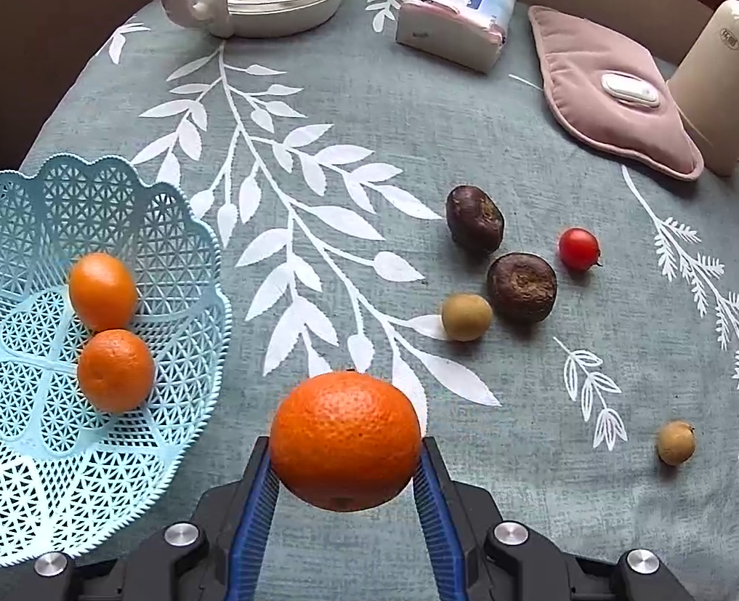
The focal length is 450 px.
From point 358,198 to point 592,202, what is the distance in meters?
0.180

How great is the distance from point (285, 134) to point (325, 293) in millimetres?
127

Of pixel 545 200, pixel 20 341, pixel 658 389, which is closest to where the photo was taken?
pixel 20 341

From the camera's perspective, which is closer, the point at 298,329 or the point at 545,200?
the point at 298,329

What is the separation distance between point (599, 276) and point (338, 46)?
288 mm

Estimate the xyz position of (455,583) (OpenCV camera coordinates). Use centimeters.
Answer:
(1.6, 4.9, 6.6)

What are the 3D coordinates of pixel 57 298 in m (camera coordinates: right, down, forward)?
(-0.183, -0.005, 0.218)

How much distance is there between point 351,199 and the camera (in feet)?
0.908

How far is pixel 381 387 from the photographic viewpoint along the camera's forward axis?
106mm

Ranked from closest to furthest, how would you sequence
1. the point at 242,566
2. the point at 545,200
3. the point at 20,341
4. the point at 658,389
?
the point at 242,566 < the point at 20,341 < the point at 658,389 < the point at 545,200

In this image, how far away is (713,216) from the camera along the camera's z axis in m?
0.333

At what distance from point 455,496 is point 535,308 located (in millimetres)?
174

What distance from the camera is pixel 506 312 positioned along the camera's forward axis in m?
0.247

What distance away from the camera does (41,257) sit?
0.217 meters

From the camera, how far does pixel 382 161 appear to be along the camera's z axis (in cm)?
29.4

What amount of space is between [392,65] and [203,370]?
0.296 meters

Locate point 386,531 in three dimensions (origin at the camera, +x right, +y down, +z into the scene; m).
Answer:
(0.009, 0.109, 0.193)

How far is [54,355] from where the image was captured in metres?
0.200

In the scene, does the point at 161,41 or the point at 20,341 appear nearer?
the point at 20,341

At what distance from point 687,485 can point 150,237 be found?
365 millimetres

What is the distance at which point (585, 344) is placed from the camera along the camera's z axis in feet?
0.836

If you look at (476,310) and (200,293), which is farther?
(476,310)

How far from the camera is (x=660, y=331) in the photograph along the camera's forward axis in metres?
0.268
